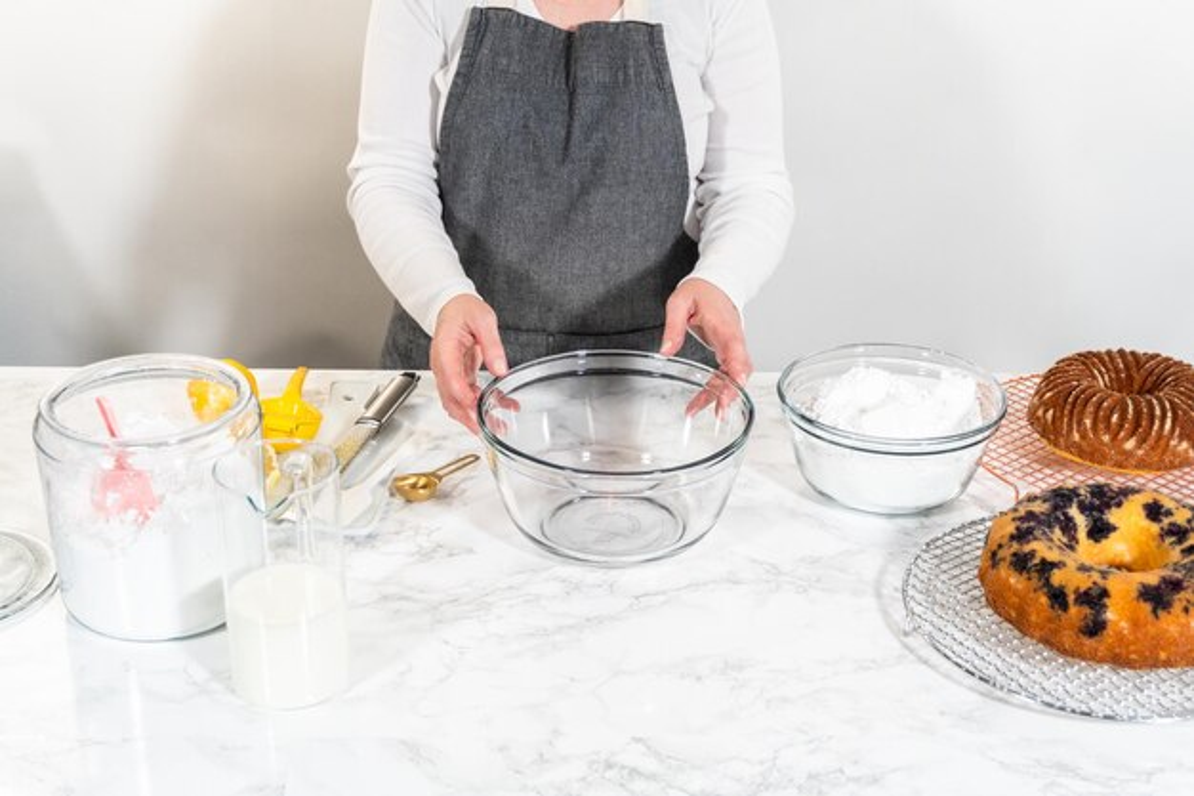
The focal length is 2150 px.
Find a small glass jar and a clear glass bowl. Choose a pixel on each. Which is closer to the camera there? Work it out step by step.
Small glass jar: at (140, 489), depth ≈ 176.4 cm
Clear glass bowl: at (615, 451), depth ≈ 209.0 cm
Depths: 176.4 < 209.0
Answer: small glass jar
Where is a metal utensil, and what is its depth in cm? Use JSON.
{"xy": [374, 417], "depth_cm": 212.5}
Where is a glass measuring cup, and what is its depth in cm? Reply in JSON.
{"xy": [285, 573], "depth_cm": 176.1}
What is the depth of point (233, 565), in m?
1.744
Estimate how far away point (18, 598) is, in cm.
186.0
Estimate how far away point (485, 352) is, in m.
2.065
